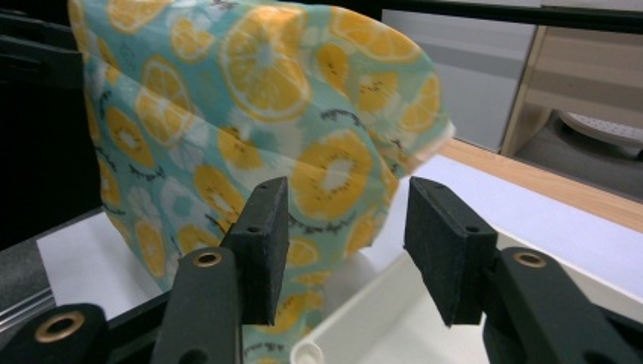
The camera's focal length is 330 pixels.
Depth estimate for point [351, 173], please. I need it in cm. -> It's 18.4 cm away.
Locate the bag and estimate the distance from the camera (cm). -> [266, 114], 17.2 cm
